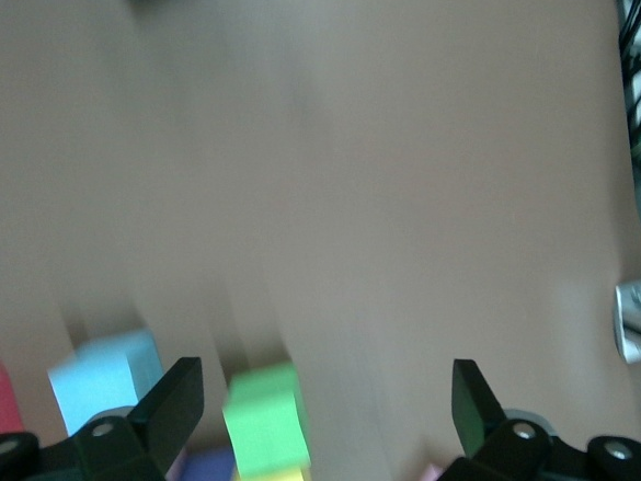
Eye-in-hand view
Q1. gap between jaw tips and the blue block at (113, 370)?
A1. roughly 248 millimetres

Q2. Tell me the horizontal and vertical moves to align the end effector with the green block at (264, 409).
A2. 62 millimetres to the left, then 103 millimetres down

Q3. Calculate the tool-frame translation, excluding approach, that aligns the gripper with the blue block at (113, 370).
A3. 178 millimetres to the left, then 68 millimetres down

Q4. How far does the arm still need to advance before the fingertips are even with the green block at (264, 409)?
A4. roughly 168 millimetres

